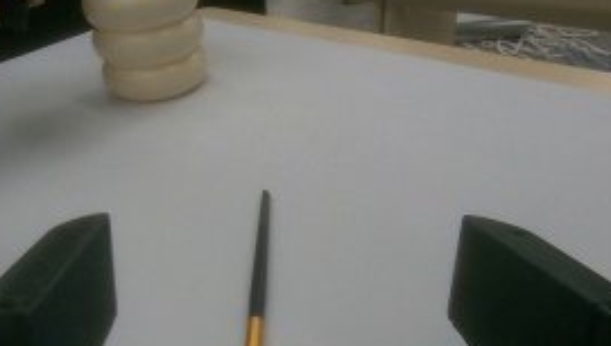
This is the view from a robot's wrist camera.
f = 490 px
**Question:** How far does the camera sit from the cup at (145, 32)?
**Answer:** 41.6 cm

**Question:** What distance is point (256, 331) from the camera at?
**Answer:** 22.1 cm

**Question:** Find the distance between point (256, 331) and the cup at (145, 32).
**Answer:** 29.7 cm

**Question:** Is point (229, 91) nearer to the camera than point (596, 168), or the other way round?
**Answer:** point (596, 168)

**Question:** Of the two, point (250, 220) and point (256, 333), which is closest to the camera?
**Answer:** point (256, 333)

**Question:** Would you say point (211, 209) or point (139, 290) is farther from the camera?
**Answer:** point (211, 209)

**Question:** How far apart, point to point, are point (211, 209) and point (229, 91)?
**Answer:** 17.9 cm

